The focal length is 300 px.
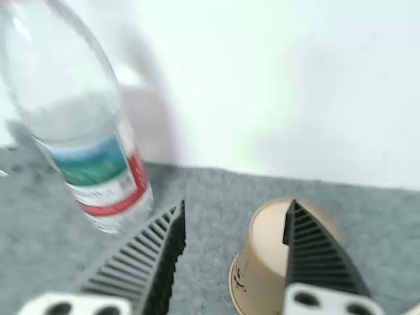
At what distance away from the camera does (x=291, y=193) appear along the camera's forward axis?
0.302m

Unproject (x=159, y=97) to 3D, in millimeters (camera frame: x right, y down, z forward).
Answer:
(-46, -55, 270)

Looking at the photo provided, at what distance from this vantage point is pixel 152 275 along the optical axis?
85mm

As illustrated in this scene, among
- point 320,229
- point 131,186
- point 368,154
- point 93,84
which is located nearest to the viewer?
point 320,229

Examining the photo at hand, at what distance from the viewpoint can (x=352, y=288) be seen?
3.06 inches

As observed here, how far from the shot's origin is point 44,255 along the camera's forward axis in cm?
26.8

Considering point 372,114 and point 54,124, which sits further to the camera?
point 372,114

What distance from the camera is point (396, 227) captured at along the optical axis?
0.271m

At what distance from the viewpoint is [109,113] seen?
0.197m

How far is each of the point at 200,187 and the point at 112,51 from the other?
15.3 centimetres

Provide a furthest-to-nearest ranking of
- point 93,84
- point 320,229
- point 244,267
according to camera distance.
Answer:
point 244,267, point 93,84, point 320,229

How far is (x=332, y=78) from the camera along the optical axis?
0.751 ft

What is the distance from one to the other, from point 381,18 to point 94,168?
0.713 ft

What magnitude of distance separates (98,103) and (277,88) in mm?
140

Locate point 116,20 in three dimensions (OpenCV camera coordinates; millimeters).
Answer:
(-70, -104, 225)

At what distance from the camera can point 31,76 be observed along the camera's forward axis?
168 mm

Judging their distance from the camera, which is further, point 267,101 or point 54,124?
point 267,101

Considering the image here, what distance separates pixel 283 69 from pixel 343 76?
0.146ft

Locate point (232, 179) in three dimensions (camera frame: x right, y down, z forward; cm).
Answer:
(2.4, 2.3, 31.7)

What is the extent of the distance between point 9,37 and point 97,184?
0.108 meters

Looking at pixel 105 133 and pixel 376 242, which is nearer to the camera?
pixel 105 133

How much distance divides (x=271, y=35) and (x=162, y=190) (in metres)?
0.183

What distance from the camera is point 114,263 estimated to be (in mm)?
89
